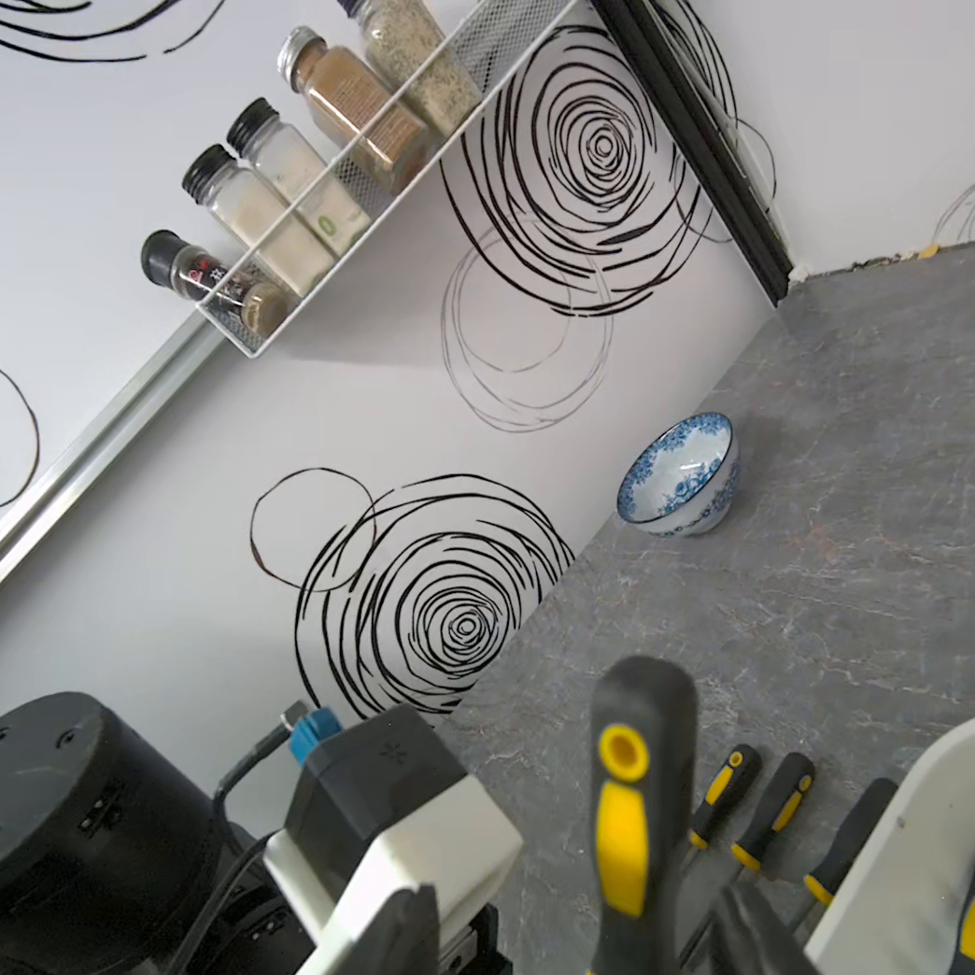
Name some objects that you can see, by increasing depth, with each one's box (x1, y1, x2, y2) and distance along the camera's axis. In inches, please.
- glass spice jar: [182, 145, 334, 298]; 18.3 in
- glass spice jar: [227, 98, 371, 258]; 18.5 in
- glass spice jar: [278, 26, 436, 193]; 19.1 in
- glass spice jar: [141, 230, 295, 340]; 19.2 in
- blue and white bowl: [616, 412, 741, 537]; 22.7 in

